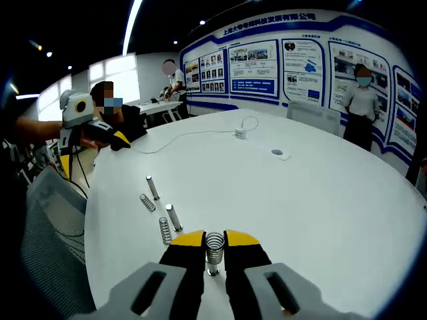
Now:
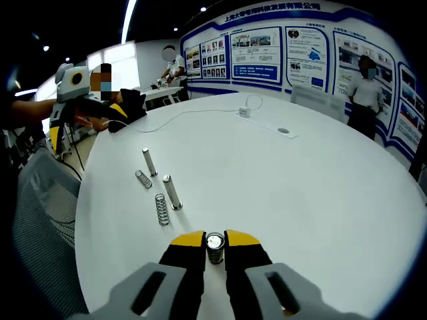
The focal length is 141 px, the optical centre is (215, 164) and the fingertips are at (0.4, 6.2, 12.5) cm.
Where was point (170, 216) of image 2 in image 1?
[172, 236]
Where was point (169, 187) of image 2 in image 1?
[171, 213]
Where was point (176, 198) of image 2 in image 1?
[177, 222]
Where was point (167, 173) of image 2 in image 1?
[170, 202]
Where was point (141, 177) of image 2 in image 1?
[145, 200]
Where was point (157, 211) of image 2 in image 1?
[161, 232]
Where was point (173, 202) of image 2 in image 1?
[175, 225]
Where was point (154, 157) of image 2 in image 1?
[156, 182]
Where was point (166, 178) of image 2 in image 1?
[169, 207]
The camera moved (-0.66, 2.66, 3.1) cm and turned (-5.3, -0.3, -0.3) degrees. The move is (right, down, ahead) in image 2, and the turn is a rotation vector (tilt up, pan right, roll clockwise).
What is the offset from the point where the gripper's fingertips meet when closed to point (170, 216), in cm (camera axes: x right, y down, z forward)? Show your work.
Match in image 1: (172, 236)
Lens distortion: too large to triangulate
Estimated depth ≈ 18.5 cm
Right of the camera ≈ -6.5 cm
Down from the camera ≈ 7.3 cm
From the fingertips = (right, down, depth) − fingertips = (-6.5, 7.3, 18.5) − (0.4, 6.2, 12.5) = (-6.9, 1.1, 6.0) cm
Between the fingers? no
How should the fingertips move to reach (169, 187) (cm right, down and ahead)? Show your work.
Match in image 1: (171, 213)
Lens distortion: too large to triangulate
Estimated depth ≈ 16.7 cm
Right of the camera ≈ -5.8 cm
Down from the camera ≈ 2.8 cm
From the fingertips = (right, down, depth) − fingertips = (-5.8, 2.8, 16.7) − (0.4, 6.2, 12.5) = (-6.2, -3.4, 4.2) cm
Between the fingers? no
